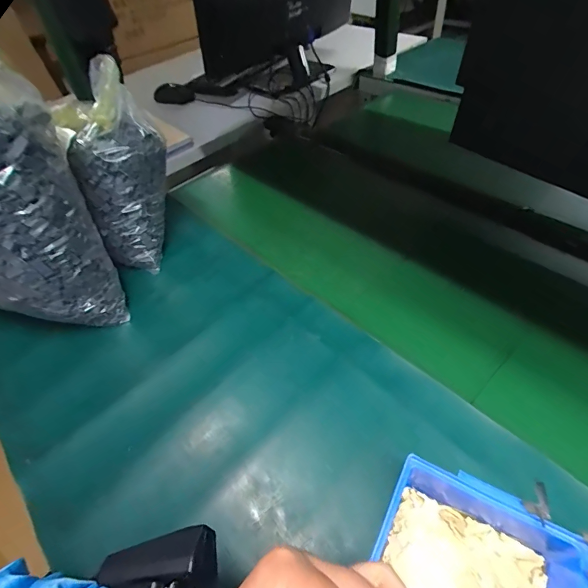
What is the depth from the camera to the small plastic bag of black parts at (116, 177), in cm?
47.8
